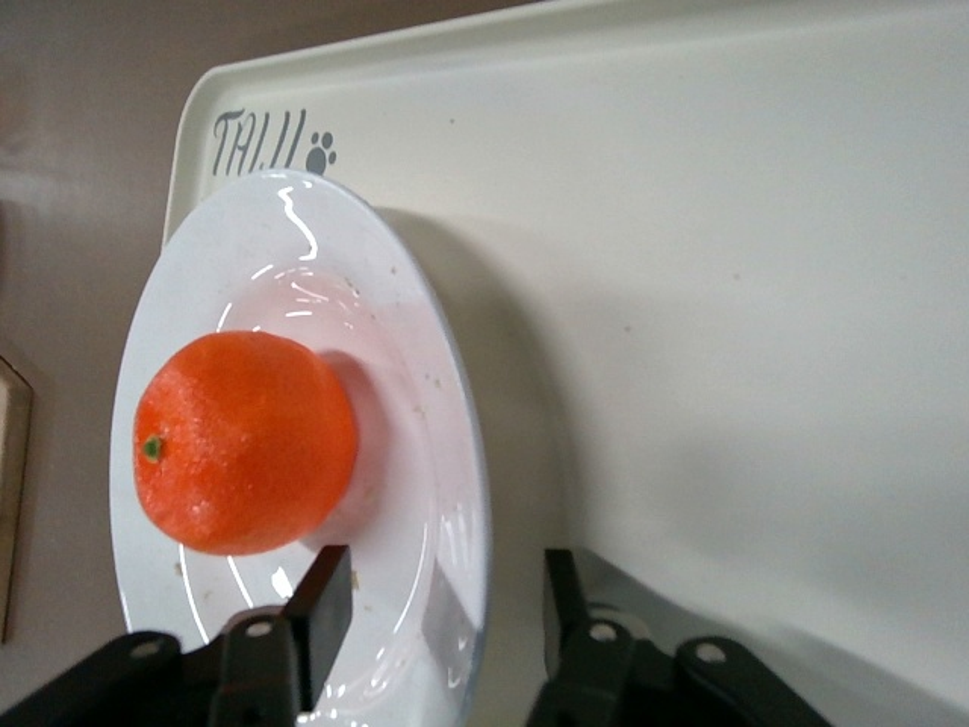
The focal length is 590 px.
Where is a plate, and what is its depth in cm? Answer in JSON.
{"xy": [283, 253], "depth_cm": 20.3}
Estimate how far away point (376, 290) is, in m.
0.168
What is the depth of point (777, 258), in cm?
13.0
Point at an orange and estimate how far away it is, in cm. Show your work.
Pixel: (244, 423)
Edge pixels: (133, 443), (356, 443)
Apparent size = 356 − 133 = 223 px
True size ≈ 6.6 cm
Distance from the camera = focal length × true size / apparent size = 590 × 6.6 / 223 = 17.5 cm
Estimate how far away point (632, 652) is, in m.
0.110
